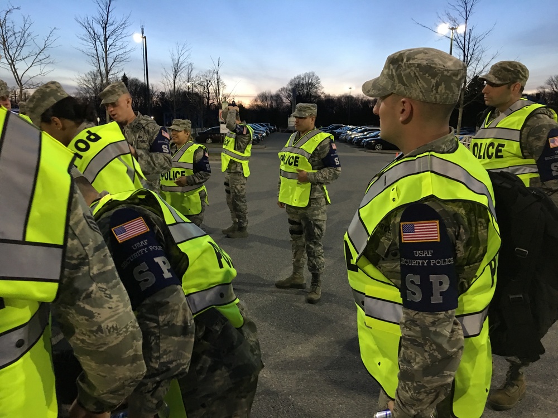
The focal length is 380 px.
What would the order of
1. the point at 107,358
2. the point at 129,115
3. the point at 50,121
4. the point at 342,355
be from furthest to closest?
1. the point at 129,115
2. the point at 342,355
3. the point at 50,121
4. the point at 107,358

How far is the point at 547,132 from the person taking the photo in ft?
11.1

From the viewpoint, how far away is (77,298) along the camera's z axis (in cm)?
99

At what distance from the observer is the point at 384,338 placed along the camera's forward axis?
5.06 feet

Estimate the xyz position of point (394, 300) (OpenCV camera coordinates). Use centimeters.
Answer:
(45, 35, 147)

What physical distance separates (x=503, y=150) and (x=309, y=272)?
2.61m

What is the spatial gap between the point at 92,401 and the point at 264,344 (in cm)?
243

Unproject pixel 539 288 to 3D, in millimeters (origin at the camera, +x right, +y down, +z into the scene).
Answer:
(1137, 349, 1662)

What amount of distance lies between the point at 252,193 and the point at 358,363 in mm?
7679

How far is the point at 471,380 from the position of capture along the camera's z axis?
1514mm

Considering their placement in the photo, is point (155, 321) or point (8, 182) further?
point (155, 321)

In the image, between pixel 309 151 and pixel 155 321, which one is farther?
pixel 309 151

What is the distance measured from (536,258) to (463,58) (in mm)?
19395

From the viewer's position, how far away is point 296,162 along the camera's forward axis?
186 inches

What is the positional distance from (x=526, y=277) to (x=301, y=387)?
6.44 ft

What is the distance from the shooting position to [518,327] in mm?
1670

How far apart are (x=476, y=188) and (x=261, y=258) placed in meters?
4.59

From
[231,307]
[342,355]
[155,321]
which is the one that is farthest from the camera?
[342,355]

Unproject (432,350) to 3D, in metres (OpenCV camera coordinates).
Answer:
(0.52, 0.48, 1.28)

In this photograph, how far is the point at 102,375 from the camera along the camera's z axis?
43.6 inches

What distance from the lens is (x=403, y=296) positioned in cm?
134

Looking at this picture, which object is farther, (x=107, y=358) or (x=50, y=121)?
(x=50, y=121)

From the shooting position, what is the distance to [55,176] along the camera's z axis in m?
0.91
